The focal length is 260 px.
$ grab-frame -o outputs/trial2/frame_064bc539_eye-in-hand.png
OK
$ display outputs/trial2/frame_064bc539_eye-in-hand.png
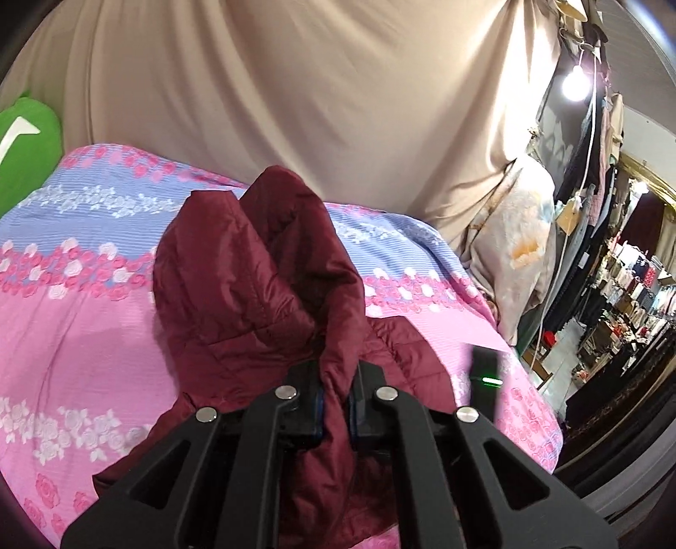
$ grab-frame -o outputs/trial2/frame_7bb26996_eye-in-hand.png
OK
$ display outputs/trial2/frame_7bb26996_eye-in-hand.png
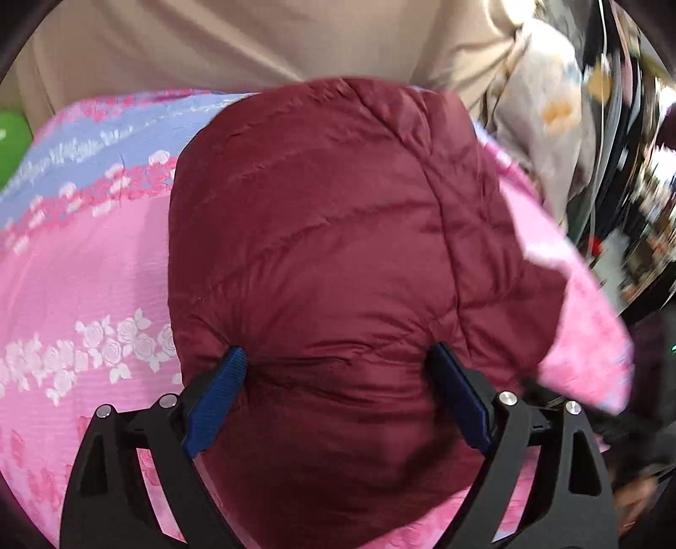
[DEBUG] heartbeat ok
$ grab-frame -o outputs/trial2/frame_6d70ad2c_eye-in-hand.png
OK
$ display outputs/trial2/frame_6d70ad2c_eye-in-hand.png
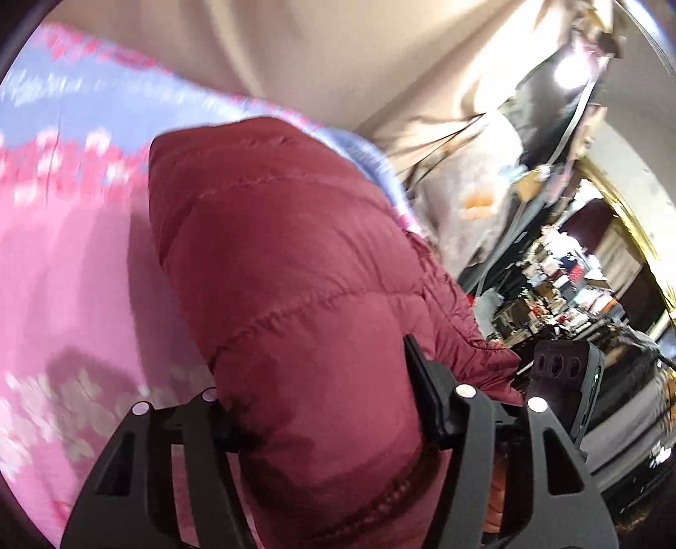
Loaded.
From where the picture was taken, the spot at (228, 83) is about 41 centimetres away.
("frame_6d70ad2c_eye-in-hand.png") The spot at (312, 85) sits 49 centimetres from the camera.
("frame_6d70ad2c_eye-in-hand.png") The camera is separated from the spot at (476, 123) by 67 centimetres.
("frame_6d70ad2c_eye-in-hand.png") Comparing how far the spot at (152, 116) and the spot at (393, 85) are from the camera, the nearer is the spot at (152, 116).
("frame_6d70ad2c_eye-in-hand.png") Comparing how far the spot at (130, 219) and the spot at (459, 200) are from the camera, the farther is the spot at (459, 200).
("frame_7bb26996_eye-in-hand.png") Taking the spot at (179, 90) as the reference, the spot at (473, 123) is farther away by 8 centimetres.
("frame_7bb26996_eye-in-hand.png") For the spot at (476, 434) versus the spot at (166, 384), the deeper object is the spot at (166, 384).
